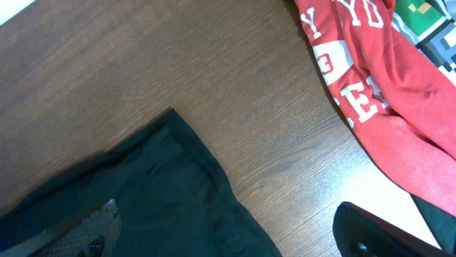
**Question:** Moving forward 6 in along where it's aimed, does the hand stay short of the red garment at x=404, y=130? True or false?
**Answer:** True.

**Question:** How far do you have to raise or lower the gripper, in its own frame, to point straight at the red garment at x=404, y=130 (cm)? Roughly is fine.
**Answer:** down by 6

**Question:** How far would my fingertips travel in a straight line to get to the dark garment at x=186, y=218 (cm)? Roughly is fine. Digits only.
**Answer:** 25

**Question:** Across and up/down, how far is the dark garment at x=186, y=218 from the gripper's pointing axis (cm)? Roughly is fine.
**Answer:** left by 6; down by 17

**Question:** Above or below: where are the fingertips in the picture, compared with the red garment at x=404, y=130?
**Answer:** Below.

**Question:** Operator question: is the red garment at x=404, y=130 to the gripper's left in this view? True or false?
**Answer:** False.

